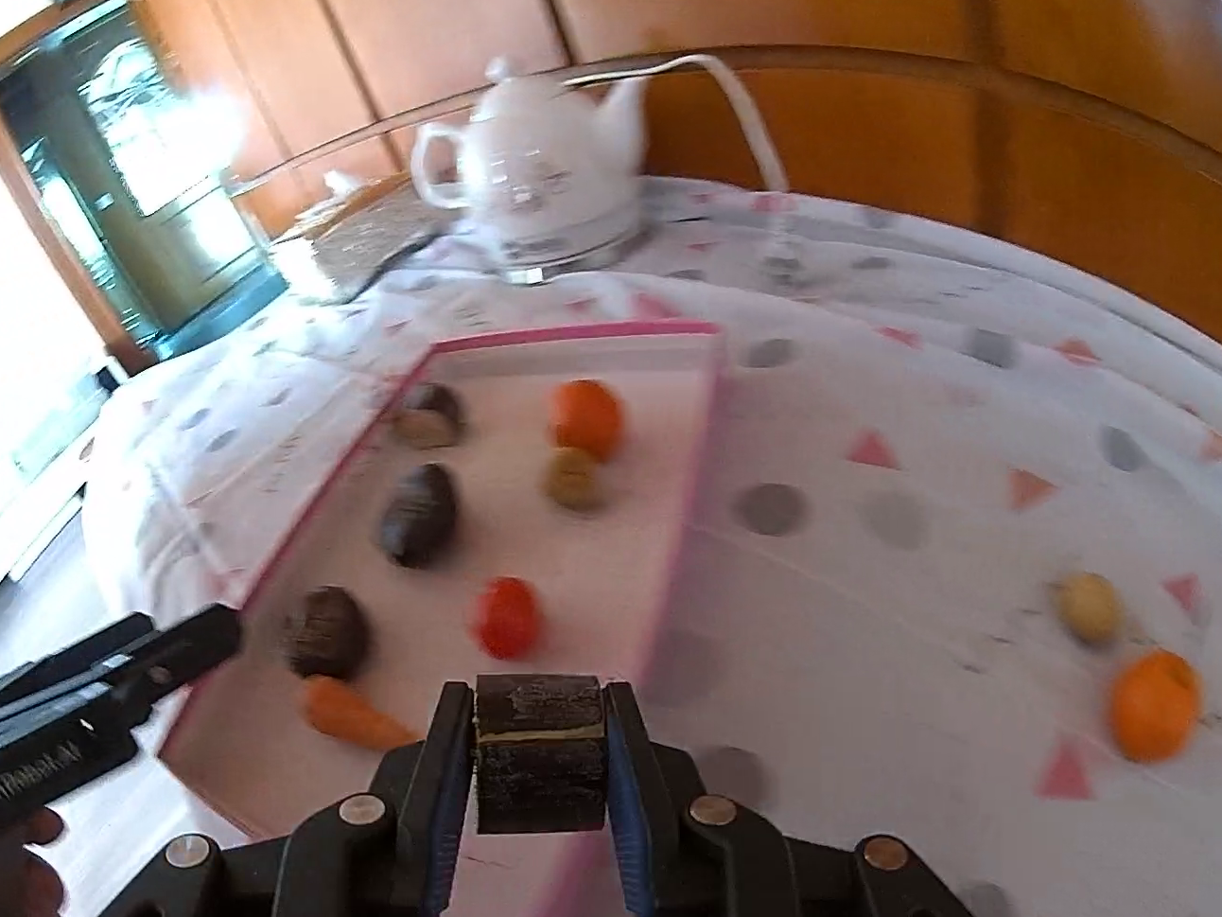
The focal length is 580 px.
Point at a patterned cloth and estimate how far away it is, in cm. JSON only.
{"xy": [950, 424], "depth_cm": 23.2}
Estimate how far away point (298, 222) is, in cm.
56.7
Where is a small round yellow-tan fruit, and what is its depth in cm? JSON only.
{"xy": [571, 479], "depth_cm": 24.8}
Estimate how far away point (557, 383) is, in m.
0.333
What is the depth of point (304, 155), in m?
0.850
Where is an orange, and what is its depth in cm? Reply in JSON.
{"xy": [586, 411], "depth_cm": 25.6}
